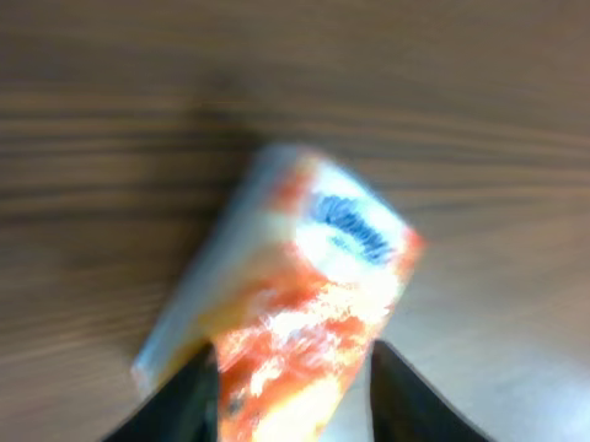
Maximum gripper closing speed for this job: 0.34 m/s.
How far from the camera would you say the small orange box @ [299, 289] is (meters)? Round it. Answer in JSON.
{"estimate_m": 0.10}
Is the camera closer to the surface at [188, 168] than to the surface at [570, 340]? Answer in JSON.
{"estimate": true}
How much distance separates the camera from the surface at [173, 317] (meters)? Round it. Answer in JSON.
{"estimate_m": 0.11}
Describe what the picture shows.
A blurry close-up shows an orange and white package with a dark blue marking, in front of a brown, wood-like surface, with dark gripper tips at the bottom edge.
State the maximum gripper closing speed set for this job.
The maximum gripper closing speed is 0.34 m/s.
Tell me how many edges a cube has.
A cube has 12 edges.
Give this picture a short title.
Blurry orange and white package
